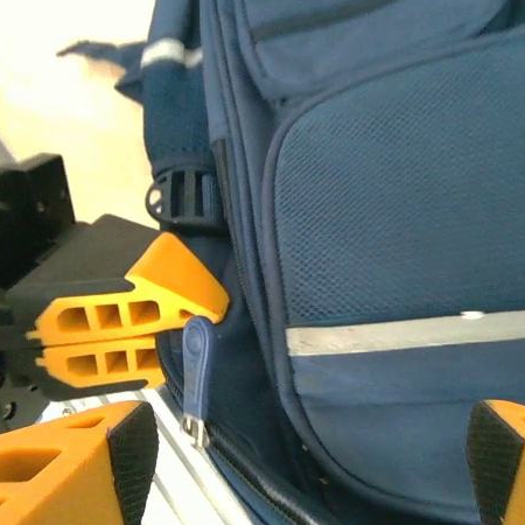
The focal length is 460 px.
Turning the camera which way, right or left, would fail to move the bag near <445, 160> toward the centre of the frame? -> Left
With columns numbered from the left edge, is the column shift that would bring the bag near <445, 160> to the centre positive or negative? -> Negative
